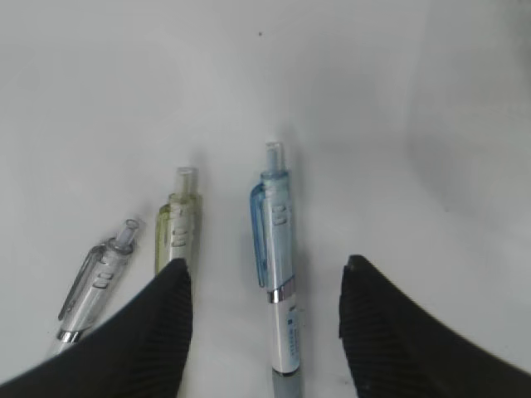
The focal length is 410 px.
Q1. Suppose this photo were printed on window glass so it reads correctly from indoors. Seen from indoors, is the blue clip at (257,194) to the left or right of the grey pen at (105,260)?
A1. Right.

Q2. Which arrow key, right or left, moves a cursor on this image from the grey pen at (105,260) toward the blue clip at (257,194)?
A2. Right.

Q3. In OpenGL-style texture coordinates with v = 0 at the bottom of the image, which has the smaller v, the blue clip at (257,194) or the grey pen at (105,260)?
A3. The grey pen.

